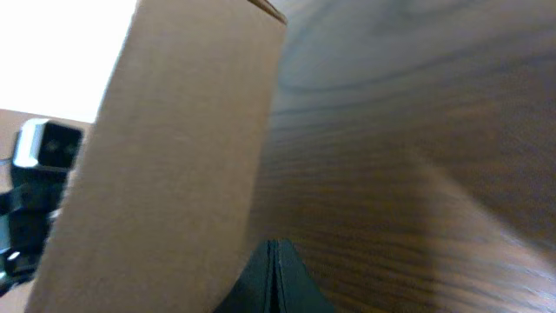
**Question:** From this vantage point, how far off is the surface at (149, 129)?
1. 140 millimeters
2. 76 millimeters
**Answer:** 2. 76 millimeters

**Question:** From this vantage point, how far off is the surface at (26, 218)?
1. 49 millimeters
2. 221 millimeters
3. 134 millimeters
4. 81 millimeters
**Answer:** 2. 221 millimeters

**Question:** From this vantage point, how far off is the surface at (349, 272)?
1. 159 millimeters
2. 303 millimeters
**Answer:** 1. 159 millimeters

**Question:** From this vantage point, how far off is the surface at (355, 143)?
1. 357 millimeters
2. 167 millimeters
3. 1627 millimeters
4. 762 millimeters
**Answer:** 2. 167 millimeters

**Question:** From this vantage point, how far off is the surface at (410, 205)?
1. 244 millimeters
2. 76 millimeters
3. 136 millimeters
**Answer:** 3. 136 millimeters

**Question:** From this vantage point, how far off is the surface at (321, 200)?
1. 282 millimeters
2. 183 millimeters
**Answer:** 2. 183 millimeters

